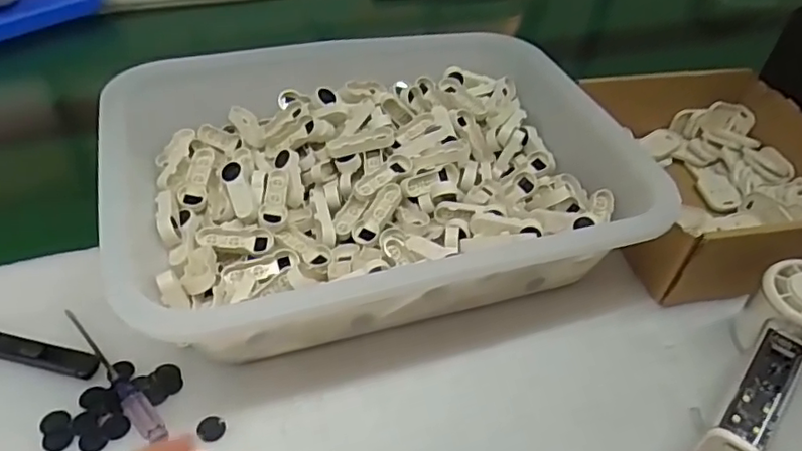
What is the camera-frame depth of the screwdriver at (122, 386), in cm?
36.1
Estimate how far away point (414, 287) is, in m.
0.421
